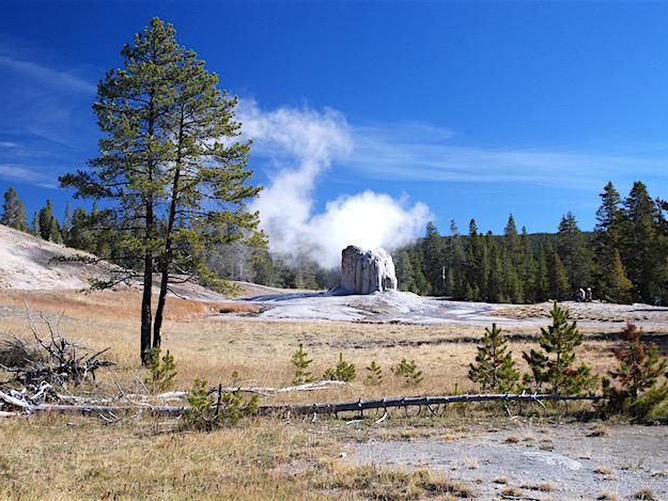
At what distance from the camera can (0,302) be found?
108 ft

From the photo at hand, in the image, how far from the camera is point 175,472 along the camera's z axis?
24.8ft

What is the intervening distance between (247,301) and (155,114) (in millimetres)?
53933

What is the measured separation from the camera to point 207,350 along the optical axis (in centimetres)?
2521

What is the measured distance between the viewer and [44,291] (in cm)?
4700

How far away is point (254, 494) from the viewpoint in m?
6.51

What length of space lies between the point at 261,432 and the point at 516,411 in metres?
6.32

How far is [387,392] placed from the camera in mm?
15372

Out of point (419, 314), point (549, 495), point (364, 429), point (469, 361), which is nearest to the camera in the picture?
point (549, 495)

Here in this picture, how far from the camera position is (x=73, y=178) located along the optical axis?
17.4 metres

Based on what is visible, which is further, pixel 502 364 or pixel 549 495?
pixel 502 364

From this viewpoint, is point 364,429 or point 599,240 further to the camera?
point 599,240

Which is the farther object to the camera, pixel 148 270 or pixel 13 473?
pixel 148 270

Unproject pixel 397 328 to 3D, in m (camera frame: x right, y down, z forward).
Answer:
(5.37, 6.65, 43.79)

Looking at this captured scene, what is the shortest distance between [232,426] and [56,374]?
20.0 feet

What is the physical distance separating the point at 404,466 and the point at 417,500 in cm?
136

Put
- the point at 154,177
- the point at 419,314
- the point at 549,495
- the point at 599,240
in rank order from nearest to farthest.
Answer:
1. the point at 549,495
2. the point at 154,177
3. the point at 419,314
4. the point at 599,240

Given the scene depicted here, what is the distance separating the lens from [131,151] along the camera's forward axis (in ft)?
56.2

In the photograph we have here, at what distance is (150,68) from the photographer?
17.0 metres

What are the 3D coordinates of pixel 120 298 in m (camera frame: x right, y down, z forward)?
(-22.80, 5.14, 55.38)

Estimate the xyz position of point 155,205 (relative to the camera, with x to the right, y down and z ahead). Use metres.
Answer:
(-6.14, -1.54, 17.85)

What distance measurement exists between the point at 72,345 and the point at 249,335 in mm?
22014

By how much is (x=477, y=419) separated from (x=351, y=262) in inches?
2196
